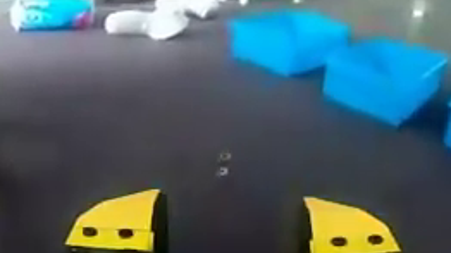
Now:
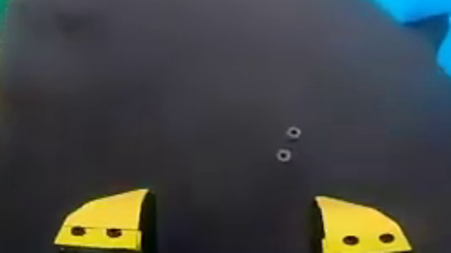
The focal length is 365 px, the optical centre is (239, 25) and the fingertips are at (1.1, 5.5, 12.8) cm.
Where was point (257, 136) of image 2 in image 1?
[196, 166]
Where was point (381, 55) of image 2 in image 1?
[277, 100]
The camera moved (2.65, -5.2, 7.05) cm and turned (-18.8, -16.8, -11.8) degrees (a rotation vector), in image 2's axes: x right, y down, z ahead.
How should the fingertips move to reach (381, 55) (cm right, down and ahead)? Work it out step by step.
Same point in image 1: (277, 100)
Lens distortion: small
Without the rotation = (277, 100) rotated by (18.8, 16.8, 11.8) degrees = (386, -2)
Parallax in y = -2 − 55 = -57 px
Pixels from centre = -2 − 25 = -27 px
Depth = (focal length × move down − pixels from centre × move ahead) ÷ parallax = (365 × (-5.2) − (-27) × 7.05) ÷ (-57) = (-1898 − (-190.35)) ÷ (-57) = -1707.65 ÷ (-57) = 30.0 cm
Right of the camera ≈ 12.3 cm
Down from the camera ≈ 2.7 cm
Offset = (right, down, depth) − fingertips = (12.3, 2.7, 30.0) − (1.1, 5.5, 12.8) = (11.2, -2.8, 17.2) cm
If I closed now, would that point be between the fingertips? no
